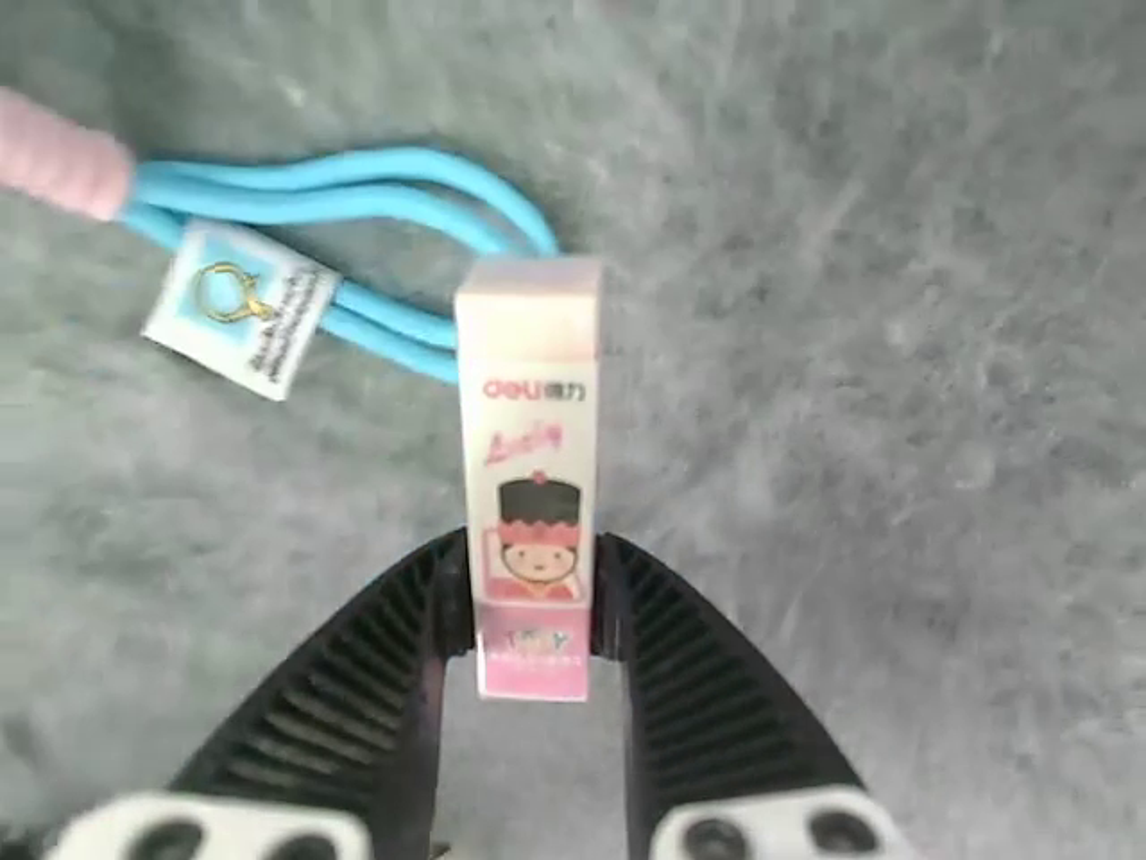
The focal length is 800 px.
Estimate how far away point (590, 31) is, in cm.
14.5
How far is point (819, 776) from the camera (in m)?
0.082
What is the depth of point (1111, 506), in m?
0.185
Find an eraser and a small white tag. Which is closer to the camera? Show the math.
Eraser: pixel (527, 314), depth ≈ 9.8 cm
Small white tag: pixel (240, 305), depth ≈ 16.6 cm
Comparison: 9.8 < 16.6
Answer: eraser
